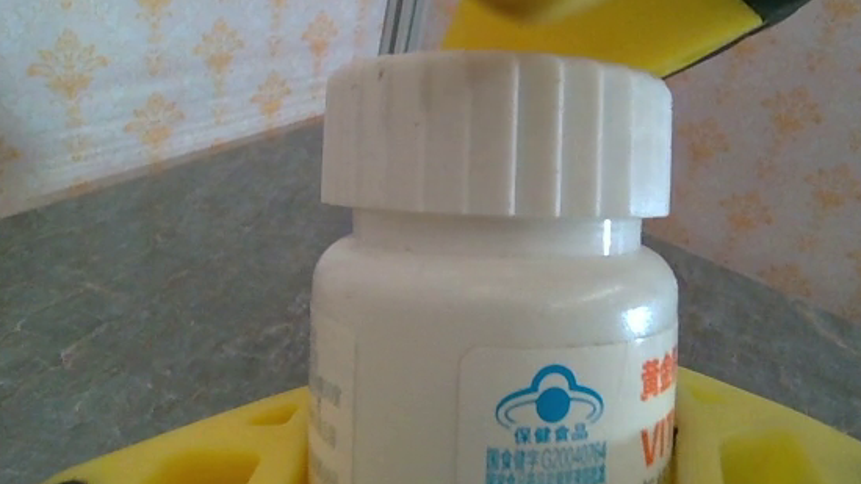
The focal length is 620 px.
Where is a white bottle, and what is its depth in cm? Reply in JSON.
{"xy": [493, 379], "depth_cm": 5.5}
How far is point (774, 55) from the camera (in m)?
0.639
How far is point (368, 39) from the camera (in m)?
0.798
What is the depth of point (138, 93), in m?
0.530
